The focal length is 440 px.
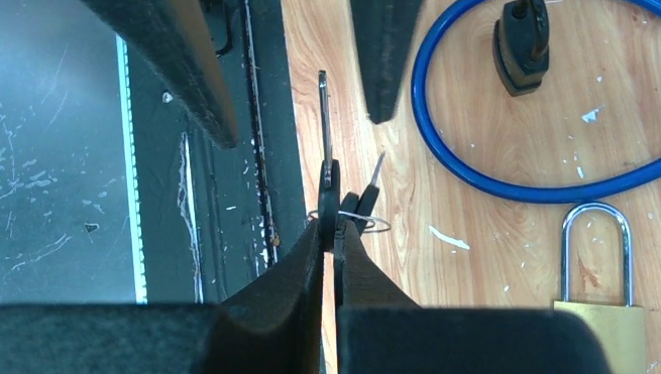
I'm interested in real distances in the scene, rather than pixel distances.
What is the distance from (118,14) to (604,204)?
0.319 metres

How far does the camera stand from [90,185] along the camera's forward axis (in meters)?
0.417

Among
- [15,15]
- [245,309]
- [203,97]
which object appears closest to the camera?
[245,309]

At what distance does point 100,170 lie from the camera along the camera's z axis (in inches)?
16.35

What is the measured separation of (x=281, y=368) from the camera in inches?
2.11

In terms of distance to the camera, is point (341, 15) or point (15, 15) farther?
point (15, 15)

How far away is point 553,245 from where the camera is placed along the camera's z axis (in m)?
0.309

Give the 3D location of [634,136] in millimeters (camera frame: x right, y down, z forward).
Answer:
(218, -36, 298)

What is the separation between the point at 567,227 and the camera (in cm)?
30.0

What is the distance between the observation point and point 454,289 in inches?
12.84

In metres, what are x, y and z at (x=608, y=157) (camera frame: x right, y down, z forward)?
(0.201, -0.021, 0.302)

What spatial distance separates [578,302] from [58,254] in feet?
1.471

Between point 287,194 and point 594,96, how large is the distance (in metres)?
0.251

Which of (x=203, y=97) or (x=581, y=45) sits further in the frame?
(x=581, y=45)

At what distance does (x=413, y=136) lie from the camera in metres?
0.341

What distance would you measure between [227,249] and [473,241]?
8.02 inches

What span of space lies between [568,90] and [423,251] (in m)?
0.163

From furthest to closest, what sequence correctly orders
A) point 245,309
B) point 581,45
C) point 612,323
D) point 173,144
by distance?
point 173,144, point 581,45, point 612,323, point 245,309

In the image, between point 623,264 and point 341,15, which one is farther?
point 341,15

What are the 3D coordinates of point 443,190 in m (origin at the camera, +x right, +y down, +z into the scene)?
(0.088, 0.002, 0.332)

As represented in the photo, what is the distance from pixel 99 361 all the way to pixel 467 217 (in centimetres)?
31.8

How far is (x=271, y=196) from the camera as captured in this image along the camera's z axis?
37.6 centimetres

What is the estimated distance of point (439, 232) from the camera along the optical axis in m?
0.331
